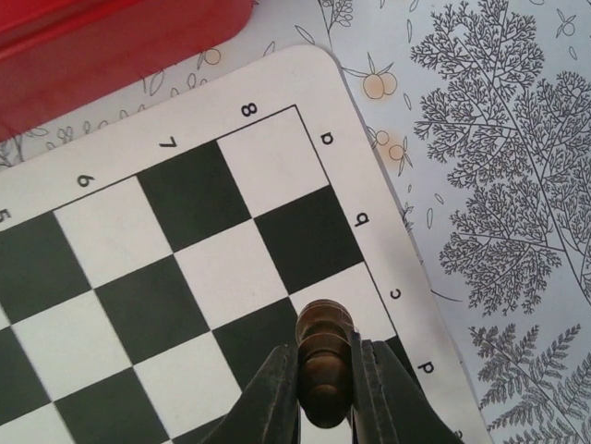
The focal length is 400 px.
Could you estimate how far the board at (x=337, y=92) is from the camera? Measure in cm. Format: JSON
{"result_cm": 17.1}
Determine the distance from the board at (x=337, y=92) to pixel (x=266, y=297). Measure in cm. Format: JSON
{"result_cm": 9.4}
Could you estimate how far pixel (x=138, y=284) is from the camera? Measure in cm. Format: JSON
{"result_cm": 17.4}
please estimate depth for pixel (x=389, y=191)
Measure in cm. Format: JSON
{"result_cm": 17.3}
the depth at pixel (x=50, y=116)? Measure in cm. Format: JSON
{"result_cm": 16.8}
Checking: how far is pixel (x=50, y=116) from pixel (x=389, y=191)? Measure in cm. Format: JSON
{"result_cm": 14.4}
